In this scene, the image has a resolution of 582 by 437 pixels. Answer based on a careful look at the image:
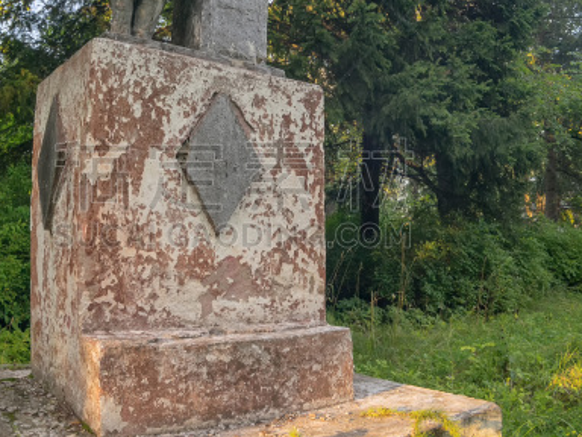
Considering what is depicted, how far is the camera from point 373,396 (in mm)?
3384

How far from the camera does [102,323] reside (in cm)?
279

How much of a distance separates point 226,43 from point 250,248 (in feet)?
3.07

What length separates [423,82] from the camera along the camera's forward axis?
29.1 feet

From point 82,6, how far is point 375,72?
3743 mm

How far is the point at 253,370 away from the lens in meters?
2.95

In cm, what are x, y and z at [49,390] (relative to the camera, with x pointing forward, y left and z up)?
(330, 109, -77)

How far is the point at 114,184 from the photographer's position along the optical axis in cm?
281

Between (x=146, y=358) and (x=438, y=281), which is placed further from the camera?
(x=438, y=281)

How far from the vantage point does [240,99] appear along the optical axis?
10.4ft

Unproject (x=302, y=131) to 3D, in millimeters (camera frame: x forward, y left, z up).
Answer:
(3380, -47, 395)

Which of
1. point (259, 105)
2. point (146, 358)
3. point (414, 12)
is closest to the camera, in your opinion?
point (146, 358)

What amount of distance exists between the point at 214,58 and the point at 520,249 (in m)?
8.73

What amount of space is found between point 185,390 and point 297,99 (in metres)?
1.40

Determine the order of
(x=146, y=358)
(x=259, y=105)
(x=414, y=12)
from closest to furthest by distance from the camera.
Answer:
(x=146, y=358)
(x=259, y=105)
(x=414, y=12)

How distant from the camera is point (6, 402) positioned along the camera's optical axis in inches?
121

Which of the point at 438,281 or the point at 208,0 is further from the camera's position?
the point at 438,281

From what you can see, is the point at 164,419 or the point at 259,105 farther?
the point at 259,105

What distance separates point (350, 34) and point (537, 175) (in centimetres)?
510

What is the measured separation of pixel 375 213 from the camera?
33.7 feet

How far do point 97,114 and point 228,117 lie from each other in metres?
0.58

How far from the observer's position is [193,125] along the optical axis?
119 inches

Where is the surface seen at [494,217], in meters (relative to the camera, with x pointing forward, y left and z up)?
(10.22, -2.70, 0.02)
